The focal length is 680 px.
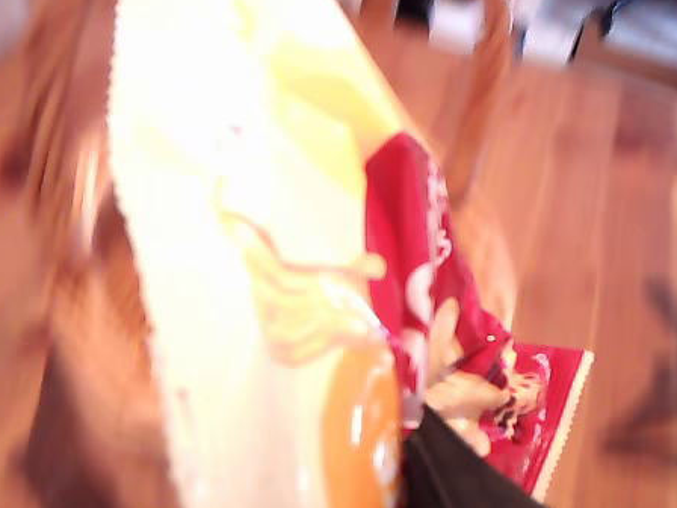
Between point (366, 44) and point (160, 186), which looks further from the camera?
point (366, 44)

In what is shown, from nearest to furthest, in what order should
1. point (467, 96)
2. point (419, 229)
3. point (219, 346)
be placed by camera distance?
point (219, 346)
point (419, 229)
point (467, 96)

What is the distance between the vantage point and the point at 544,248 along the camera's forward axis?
0.46 m

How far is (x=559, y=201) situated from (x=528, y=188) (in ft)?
0.08

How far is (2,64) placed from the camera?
0.55 m

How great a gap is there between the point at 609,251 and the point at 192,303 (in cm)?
43.2

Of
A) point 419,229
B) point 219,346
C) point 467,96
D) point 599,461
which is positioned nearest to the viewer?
point 219,346

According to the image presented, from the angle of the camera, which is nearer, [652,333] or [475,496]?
[475,496]

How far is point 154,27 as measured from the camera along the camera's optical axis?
9.3 centimetres

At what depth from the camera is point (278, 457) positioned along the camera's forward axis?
0.07m

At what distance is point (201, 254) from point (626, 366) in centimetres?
37.0

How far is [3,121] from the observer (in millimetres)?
500

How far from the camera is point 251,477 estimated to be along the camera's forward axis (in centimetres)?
7.0

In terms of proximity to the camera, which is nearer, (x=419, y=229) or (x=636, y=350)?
(x=419, y=229)

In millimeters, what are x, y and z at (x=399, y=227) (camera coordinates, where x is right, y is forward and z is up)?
(10, 111, 4)

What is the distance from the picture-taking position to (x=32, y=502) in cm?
31.6

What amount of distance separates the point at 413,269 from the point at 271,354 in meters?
0.04

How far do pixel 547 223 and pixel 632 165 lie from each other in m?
0.11

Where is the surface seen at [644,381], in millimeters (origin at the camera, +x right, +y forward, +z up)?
(175, 389, -73)

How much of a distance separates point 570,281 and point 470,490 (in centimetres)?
37.4

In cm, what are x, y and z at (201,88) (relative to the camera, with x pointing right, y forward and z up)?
(-1.8, 9.3, 2.2)

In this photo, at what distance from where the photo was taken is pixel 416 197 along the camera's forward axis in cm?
11.1

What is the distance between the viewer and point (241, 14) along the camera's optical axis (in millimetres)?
103
